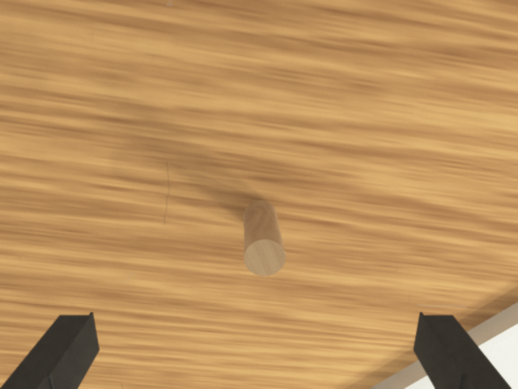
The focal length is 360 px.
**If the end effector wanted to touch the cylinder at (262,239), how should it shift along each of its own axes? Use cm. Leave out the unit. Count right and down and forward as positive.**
[0.3, -0.8, 5.3]

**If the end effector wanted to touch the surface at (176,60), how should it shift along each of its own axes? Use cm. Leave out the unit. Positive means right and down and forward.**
[-4.1, -8.8, 9.9]

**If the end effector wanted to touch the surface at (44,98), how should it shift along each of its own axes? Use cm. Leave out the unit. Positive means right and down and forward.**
[-11.2, -6.9, 9.7]

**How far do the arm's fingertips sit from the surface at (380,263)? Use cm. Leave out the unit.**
13.9

